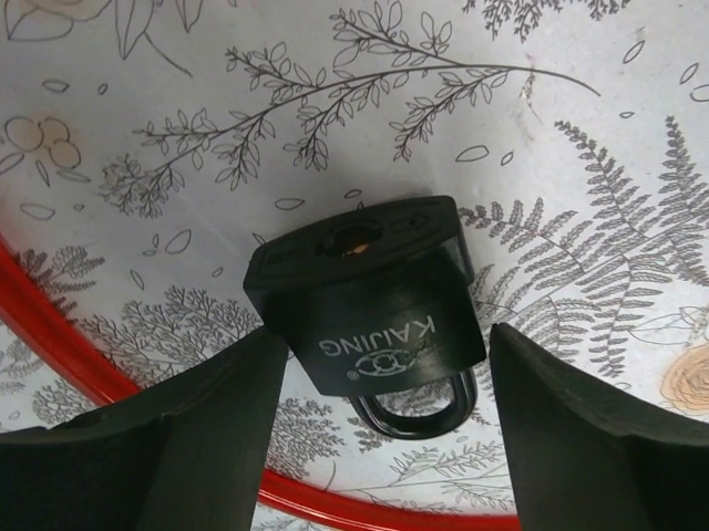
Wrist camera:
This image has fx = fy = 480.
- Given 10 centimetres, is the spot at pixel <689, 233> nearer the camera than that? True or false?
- false
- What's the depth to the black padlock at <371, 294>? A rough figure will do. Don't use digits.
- eleven centimetres
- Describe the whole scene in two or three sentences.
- A black padlock lies on a whitish surface printed with dark line drawings of leaves, ferns and branches. Part of a curved red rim or tube runs along the lower left and bottom of the view. Two dark gripper fingers reach in from the bottom corners, on either side of the padlock.
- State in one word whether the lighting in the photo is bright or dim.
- Dim
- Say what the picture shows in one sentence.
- A black padlock with upside-down lettering rests on a pale, plant-patterned surface between two dark gripper fingers, with a curved red object nearby.
